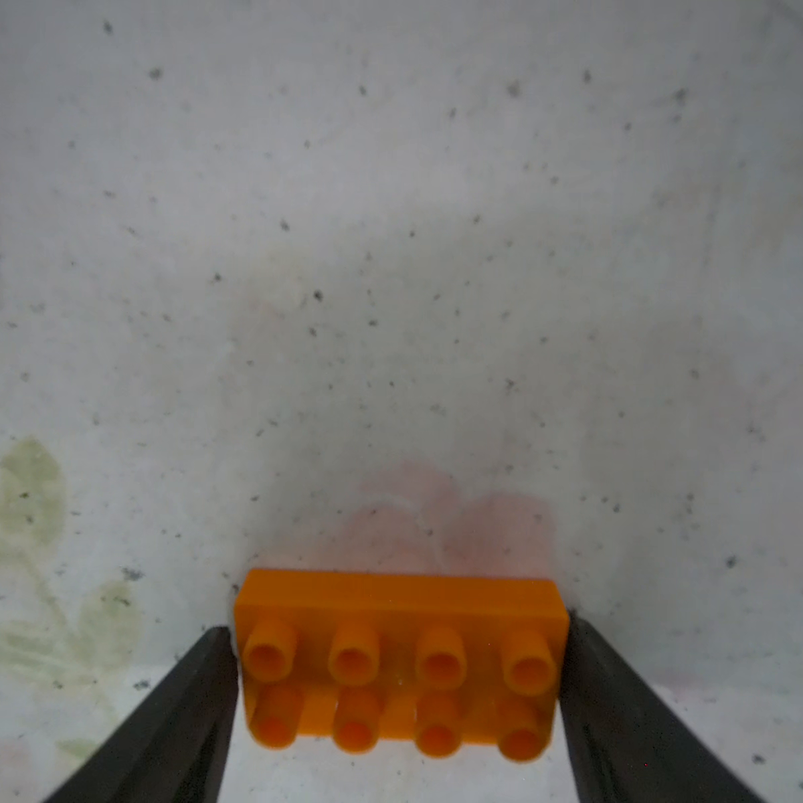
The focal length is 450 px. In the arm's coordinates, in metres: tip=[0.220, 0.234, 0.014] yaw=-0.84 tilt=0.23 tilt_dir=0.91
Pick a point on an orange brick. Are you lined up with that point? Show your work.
Orange brick: pixel (401, 597)
Where the gripper would land: (394, 649)
Error right in the picture ≈ 0.001 m
Error up in the picture ≈ 0.015 m
Picture right, in the arm's axes = (cos(yaw), sin(yaw)) = (cos(-0.84), sin(-0.84)) = (0.667, -0.745)
Picture up, in the arm's axes = (-sin(yaw), cos(yaw)) = (0.745, 0.667)
Move = error right * picture right + error up * picture up = 0.001 * (0.667, -0.745) + 0.015 * (0.745, 0.667) = (0.012, 0.009) m
New position = tip + move = (0.220, 0.234) + (0.012, 0.009) = (0.232, 0.243) m
Distance to move = sqrt(0.012^2 + 0.009^2) = 0.015 m
Lined up (within 0.02 m)? 0.015 < 0.02, so yes
